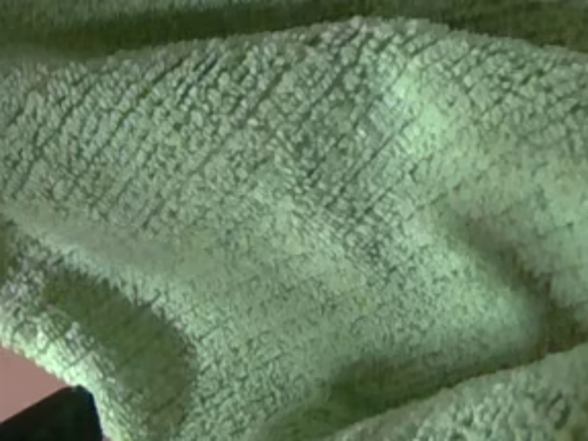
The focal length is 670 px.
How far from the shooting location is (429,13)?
12.1 cm

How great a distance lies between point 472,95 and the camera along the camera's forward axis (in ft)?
0.34

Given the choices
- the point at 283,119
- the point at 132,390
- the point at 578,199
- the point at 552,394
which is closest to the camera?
the point at 552,394

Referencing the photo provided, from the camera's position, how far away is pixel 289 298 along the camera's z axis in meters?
0.13

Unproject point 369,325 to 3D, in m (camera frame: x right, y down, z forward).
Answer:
(0.015, 0.020, 0.126)

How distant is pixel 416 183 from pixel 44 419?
0.214 ft

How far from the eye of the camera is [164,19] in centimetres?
13.2

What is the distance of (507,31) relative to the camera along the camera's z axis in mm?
114

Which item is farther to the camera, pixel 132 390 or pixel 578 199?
pixel 132 390

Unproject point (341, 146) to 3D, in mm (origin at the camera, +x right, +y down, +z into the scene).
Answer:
(9, -13, 116)

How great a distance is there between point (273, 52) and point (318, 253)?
0.123 feet

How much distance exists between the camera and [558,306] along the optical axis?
0.10 metres

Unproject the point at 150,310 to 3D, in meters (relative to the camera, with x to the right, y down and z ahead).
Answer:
(-0.029, 0.019, 0.143)

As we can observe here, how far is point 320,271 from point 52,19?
71 mm

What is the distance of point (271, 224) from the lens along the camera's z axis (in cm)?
12.6

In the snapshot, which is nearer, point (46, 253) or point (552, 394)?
point (552, 394)

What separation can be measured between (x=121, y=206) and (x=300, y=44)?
4.6 centimetres

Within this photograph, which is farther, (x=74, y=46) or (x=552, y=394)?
(x=74, y=46)

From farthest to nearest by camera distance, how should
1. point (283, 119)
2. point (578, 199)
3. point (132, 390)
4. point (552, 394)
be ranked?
point (132, 390) > point (283, 119) > point (578, 199) > point (552, 394)

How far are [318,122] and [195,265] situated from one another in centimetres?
4.0

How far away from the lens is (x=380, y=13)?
0.12m

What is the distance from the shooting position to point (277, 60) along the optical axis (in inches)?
4.54

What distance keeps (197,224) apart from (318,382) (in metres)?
0.04
